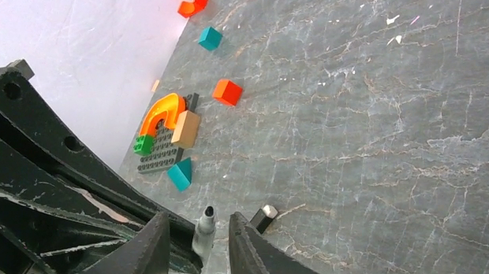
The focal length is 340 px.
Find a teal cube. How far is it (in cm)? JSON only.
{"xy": [212, 37], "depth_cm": 54.9}
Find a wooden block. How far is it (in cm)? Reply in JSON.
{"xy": [184, 135], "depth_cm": 49.7}
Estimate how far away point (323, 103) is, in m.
0.327
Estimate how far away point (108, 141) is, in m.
0.790
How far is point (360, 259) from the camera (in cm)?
24.5
